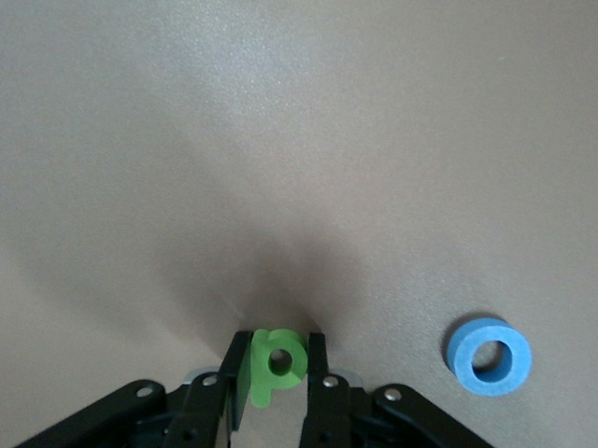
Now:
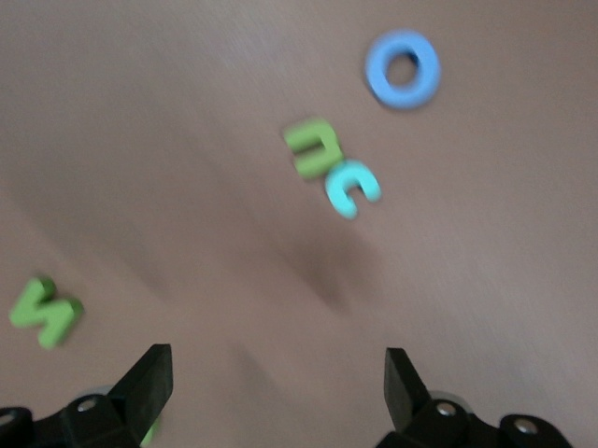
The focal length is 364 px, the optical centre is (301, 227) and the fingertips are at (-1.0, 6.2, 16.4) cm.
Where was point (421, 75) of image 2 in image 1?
[508, 371]
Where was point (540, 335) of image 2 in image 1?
out of view
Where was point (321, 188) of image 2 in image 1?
out of view
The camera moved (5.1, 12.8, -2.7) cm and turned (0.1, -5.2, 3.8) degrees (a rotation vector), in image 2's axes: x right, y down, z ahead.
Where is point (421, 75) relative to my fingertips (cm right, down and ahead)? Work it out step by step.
In image 1: (508, 371)
Lens distortion: small
Without the rotation = (508, 371) rotated by (-0.1, 5.2, -3.8) degrees = (564, 364)
Disparity in y = 364 - 75 = 289 px
Pixels from centre = 364 - 227 = 137 px
Depth = (focal length * move down - pixels from centre * move ahead) / disparity = (364 * 12.8 - 137 * (-2.7)) / 289 = (4659.2 - (-369.9)) / 289 = 5029.1 / 289 = 17.4 cm
Right of the camera = (x - centre x) * depth / focal length = (421 - 301) * 17.4 / 364 = 5.7 cm
Down from the camera = (y - centre y) * depth / focal length = (75 - 227) * 17.4 / 364 = -7.3 cm
From the fingertips = (right, down, depth) - fingertips = (5.7, -7.3, 17.4) - (-1.0, 6.2, 16.4) = (6.7, -13.5, 1.0) cm
Would closing now pinch that exact spot? no
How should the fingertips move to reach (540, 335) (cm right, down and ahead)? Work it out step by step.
In image 1: out of view, so can't triangulate
Estimated depth ≈ 18.7 cm
Right of the camera = (x - centre x) * depth / focal length = (540 - 301) * 18.7 / 364 = 12.3 cm
Down from the camera = (y - centre y) * depth / focal length = (335 - 227) * 18.7 / 364 = 5.5 cm
From the fingertips = (right, down, depth) - fingertips = (12.3, 5.5, 18.7) - (-1.0, 6.2, 16.4) = (13.3, -0.7, 2.3) cm
Would closing now pinch that exact spot? no
